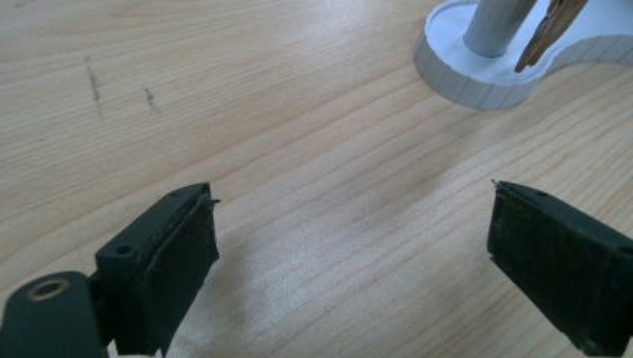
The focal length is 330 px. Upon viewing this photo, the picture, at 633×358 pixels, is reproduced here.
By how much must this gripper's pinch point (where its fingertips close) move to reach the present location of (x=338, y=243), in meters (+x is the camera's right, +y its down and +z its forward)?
(-0.002, 0.016, 0.003)

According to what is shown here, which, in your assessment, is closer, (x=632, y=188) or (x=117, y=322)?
(x=117, y=322)

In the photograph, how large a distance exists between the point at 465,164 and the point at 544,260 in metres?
0.07

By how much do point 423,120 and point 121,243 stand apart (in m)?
0.12

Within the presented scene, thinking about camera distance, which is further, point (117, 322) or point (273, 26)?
point (273, 26)

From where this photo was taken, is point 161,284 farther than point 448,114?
No

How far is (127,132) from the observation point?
13.5 centimetres

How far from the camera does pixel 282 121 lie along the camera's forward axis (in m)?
0.14

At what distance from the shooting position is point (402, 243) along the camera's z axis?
0.12 meters

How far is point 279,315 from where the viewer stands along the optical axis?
0.10 meters

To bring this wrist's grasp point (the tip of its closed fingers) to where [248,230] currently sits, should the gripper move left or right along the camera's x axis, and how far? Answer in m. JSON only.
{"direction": "left", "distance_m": 0.034}

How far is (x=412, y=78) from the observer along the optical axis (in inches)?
6.09

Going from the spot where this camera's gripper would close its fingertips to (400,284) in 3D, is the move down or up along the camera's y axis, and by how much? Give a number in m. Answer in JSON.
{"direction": "down", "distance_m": 0.029}

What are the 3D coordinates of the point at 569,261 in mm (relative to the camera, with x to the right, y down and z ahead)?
(53, 17, 67)

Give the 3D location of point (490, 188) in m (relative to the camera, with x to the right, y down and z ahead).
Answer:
(0.069, 0.004, 0.129)

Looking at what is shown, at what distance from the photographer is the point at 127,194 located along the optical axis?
122 millimetres

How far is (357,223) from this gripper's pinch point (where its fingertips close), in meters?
0.01

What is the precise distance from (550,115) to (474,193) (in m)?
0.06

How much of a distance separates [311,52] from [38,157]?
0.410ft

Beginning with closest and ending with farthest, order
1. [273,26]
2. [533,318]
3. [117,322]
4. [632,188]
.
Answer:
[117,322] < [533,318] < [632,188] < [273,26]

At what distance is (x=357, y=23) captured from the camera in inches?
6.75

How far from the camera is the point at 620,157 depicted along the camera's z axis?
0.453 ft

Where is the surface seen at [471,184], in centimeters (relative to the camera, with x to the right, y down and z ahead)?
(6.2, 0.2, 12.9)

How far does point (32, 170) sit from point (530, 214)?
17.0cm

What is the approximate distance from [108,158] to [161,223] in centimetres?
8.1

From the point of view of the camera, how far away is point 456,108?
0.15 m

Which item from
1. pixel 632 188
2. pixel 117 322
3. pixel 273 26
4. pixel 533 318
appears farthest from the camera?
pixel 273 26
